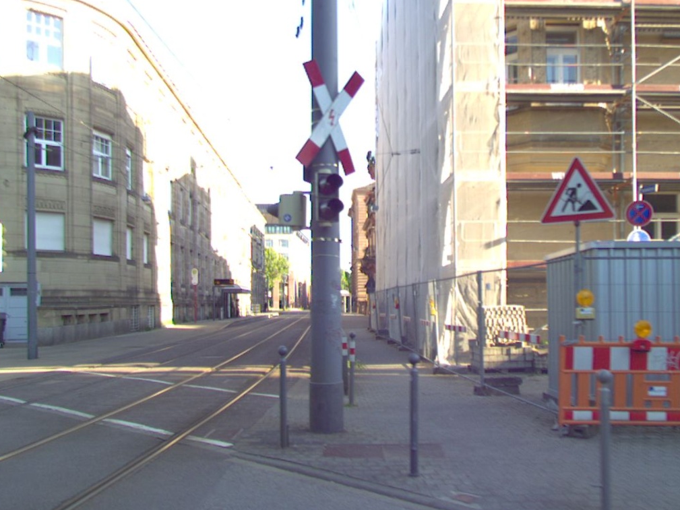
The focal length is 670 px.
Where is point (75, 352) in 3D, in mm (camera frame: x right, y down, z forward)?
(-9521, 3429, 24454)

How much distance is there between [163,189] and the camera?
44608mm

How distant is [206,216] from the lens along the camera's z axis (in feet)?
200

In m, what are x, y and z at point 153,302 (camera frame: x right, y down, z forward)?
(-11.23, 2.84, 40.98)

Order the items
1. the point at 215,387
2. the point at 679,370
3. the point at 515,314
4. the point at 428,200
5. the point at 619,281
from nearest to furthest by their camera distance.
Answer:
the point at 679,370
the point at 619,281
the point at 215,387
the point at 515,314
the point at 428,200

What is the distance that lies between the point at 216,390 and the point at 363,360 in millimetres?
7854

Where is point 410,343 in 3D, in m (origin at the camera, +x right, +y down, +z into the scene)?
(1.99, 2.44, 18.87)

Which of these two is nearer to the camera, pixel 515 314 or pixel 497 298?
pixel 515 314

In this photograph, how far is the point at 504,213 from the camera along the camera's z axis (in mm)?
17059

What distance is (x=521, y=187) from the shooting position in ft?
52.3

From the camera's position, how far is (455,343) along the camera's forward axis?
15086mm

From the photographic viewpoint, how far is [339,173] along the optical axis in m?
7.66

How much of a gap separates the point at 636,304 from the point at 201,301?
51174 millimetres

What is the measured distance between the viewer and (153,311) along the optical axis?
133 ft

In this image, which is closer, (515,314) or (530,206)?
(515,314)

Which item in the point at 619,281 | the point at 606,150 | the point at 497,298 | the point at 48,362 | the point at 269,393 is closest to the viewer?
the point at 619,281

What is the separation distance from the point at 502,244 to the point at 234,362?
27.6 feet

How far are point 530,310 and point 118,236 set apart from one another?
24.1 meters

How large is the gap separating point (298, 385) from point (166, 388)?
8.22 feet

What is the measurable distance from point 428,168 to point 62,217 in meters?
20.1

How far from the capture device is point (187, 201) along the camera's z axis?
51.8m

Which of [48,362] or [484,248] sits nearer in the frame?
[484,248]

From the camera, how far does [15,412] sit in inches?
382
